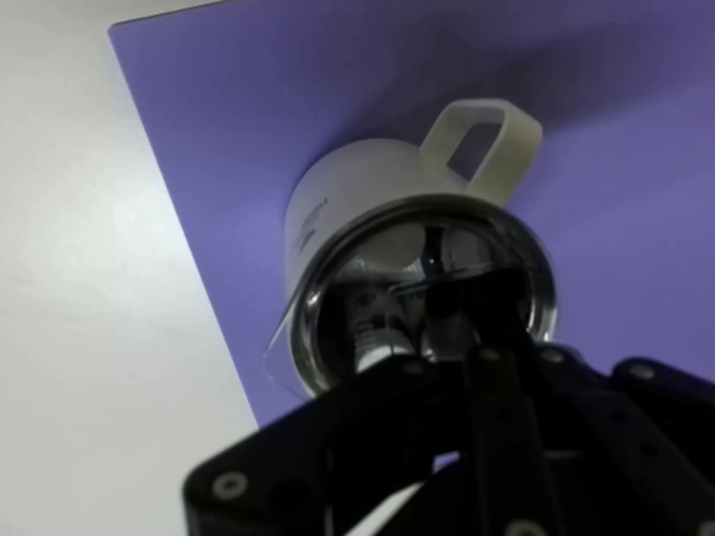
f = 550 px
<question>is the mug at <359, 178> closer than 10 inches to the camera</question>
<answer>yes</answer>
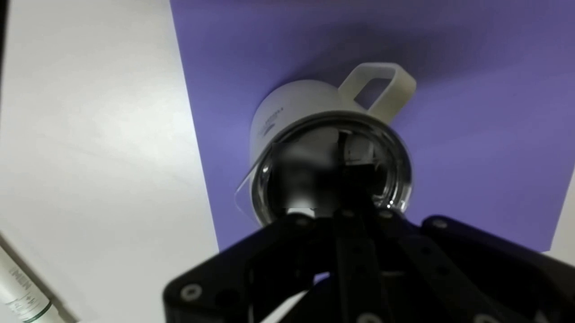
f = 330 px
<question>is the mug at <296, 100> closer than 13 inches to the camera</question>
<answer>yes</answer>
